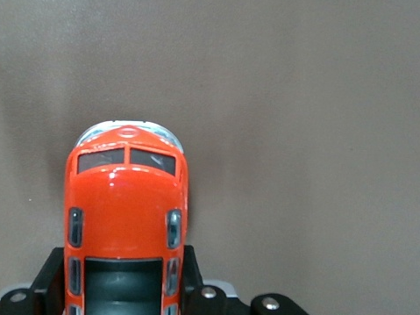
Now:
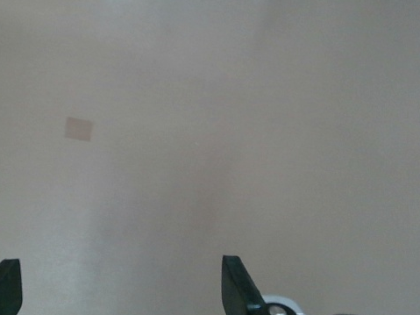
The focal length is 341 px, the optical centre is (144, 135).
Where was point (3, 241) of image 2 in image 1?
out of view
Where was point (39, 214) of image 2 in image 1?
out of view
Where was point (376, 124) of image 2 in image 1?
[393, 24]
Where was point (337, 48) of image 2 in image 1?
out of view
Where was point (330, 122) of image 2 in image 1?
[294, 54]
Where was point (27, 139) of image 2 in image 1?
out of view
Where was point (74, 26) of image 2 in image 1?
out of view
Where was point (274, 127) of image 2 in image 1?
[181, 105]
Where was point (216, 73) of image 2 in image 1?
[10, 32]
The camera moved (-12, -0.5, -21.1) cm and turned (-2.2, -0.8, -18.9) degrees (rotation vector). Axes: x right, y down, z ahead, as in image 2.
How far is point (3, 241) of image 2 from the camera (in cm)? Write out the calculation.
In image 1: out of view, so can't triangulate
Depth by eye ≈ 40.9 cm
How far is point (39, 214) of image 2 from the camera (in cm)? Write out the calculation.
In image 1: out of view, so can't triangulate
Depth by eye ≈ 40.3 cm
